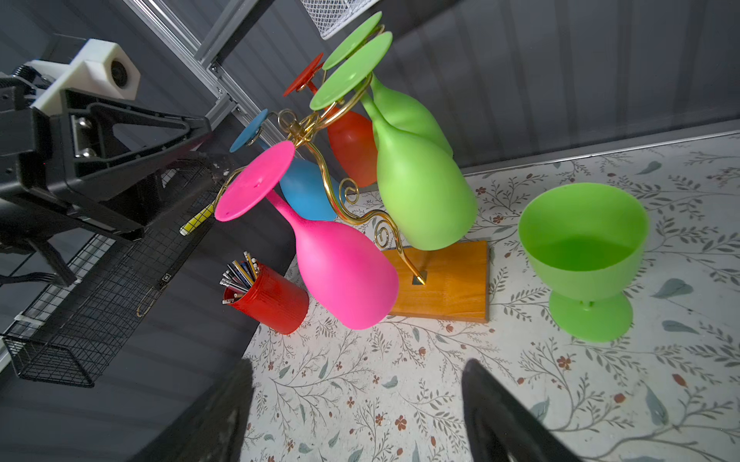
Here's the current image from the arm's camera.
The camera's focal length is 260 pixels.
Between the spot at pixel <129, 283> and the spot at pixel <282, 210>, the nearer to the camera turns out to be the spot at pixel <282, 210>.
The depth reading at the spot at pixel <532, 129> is forty-six centimetres.
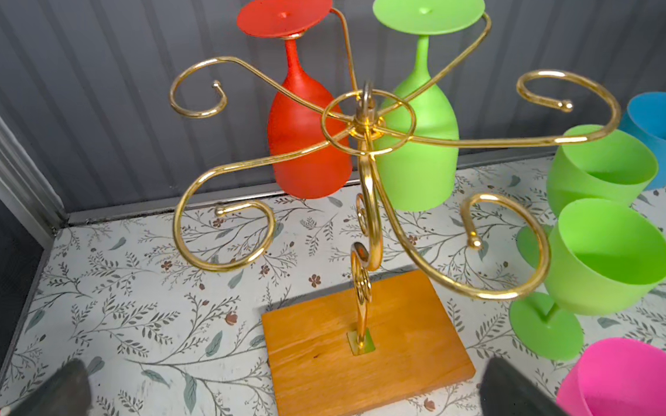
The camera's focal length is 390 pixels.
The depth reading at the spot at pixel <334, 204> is sixty-two centimetres.
